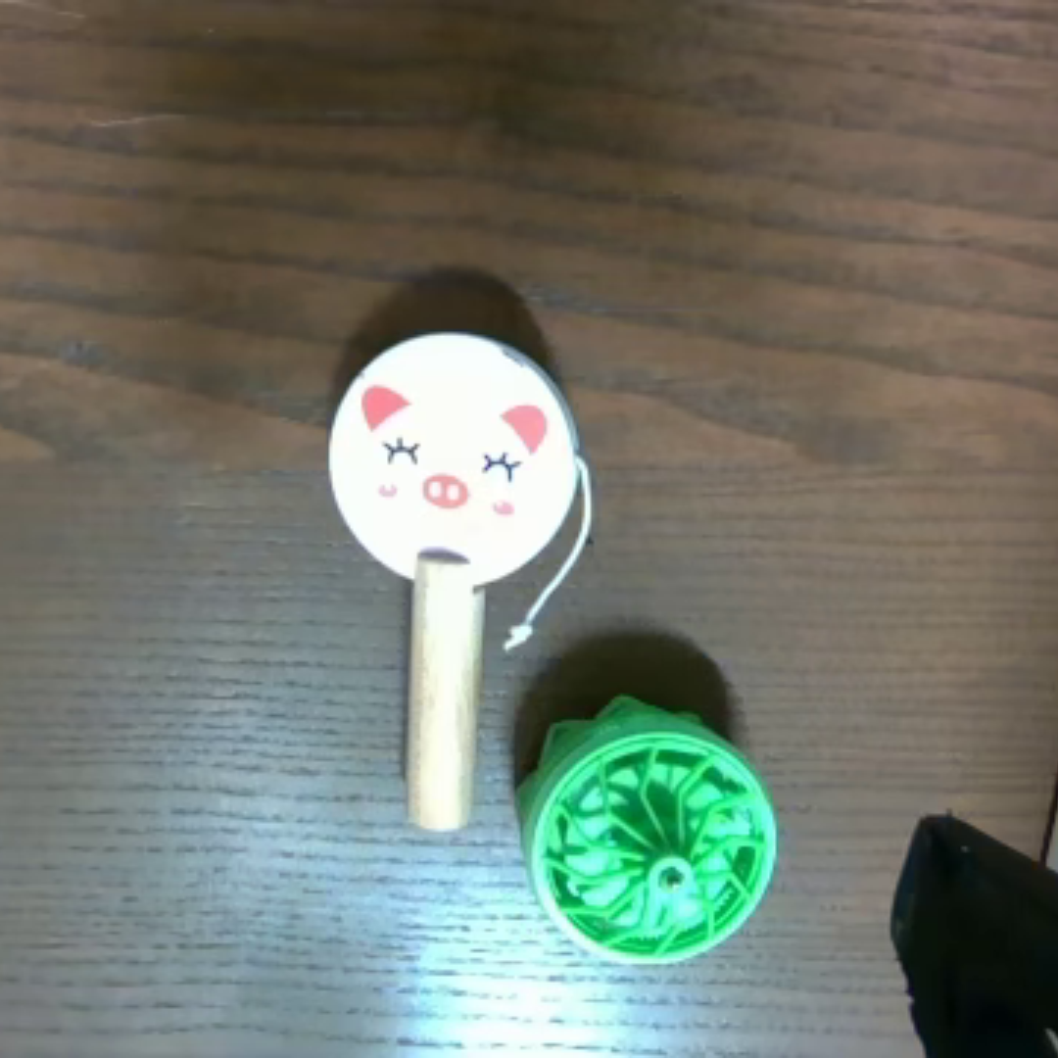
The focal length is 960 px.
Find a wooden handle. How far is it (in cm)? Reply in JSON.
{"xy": [451, 601], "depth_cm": 19.1}
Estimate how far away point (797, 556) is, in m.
0.211
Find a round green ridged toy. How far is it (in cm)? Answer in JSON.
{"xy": [645, 809], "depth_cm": 19.1}
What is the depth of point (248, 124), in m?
0.196
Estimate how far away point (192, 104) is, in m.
0.195
